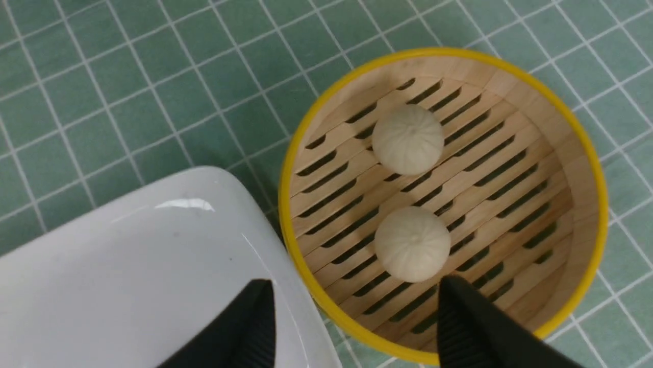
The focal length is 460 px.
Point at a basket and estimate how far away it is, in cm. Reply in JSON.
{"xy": [513, 185], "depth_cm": 37.2}
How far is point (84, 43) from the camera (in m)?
0.417
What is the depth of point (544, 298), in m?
0.320
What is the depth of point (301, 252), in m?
0.307
